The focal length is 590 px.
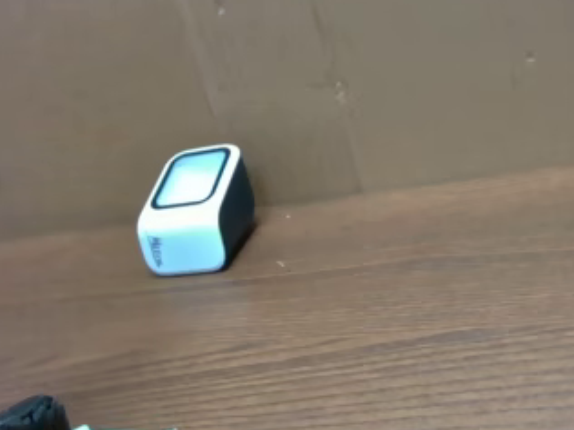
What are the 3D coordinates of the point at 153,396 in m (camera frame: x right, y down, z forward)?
(-0.093, 0.129, 0.433)

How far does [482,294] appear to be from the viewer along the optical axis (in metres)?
0.424

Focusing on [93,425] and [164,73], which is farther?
[164,73]

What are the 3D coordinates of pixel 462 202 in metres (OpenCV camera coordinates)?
(0.175, -0.013, 0.567)

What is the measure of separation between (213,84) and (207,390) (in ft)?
1.187

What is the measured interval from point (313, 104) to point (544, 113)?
0.788 feet

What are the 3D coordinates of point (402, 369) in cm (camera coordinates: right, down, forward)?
(7.6, 10.1, 37.9)

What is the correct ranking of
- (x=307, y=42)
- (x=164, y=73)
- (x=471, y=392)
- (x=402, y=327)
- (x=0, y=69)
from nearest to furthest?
1. (x=471, y=392)
2. (x=402, y=327)
3. (x=307, y=42)
4. (x=164, y=73)
5. (x=0, y=69)

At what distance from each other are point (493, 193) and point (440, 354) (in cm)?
24.1

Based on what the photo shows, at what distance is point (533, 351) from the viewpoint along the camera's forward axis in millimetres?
355

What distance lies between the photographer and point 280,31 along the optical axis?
0.611 m

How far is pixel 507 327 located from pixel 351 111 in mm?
317

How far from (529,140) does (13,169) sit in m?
0.647

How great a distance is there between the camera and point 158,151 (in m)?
0.729

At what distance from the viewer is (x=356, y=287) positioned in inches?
19.10

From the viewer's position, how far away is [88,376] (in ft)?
1.586

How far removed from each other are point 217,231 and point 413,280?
19.6 centimetres

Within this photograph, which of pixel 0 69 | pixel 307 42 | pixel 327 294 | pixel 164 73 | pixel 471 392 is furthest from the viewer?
pixel 0 69

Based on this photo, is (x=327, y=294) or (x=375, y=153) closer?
(x=327, y=294)

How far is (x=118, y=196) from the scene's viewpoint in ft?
2.561

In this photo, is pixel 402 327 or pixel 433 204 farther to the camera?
pixel 433 204

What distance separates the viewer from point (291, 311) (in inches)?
18.91

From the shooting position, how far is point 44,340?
0.559 meters
